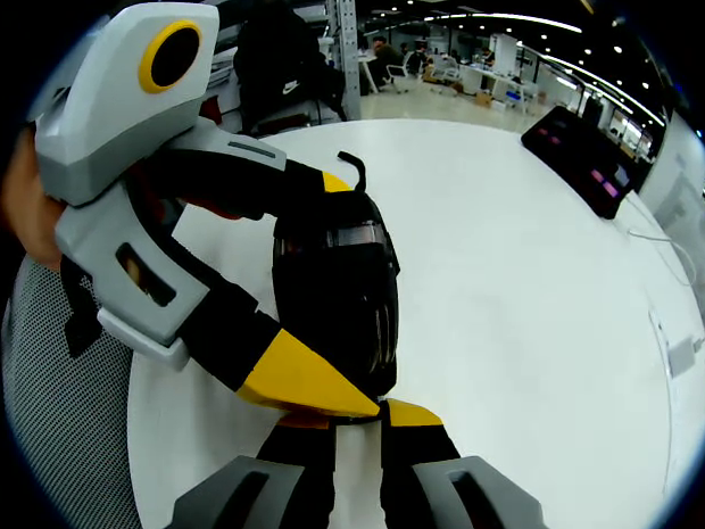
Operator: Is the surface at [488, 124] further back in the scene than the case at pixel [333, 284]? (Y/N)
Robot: Y
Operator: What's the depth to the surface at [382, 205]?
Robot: roughly 21.6cm
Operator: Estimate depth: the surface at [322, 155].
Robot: roughly 29.8cm
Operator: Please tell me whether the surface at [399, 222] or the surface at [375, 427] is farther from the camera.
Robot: the surface at [399, 222]
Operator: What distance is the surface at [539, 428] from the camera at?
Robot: roughly 9.2cm
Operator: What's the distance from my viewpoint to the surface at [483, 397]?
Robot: roughly 11.3cm
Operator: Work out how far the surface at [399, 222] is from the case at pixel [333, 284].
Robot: roughly 14.3cm
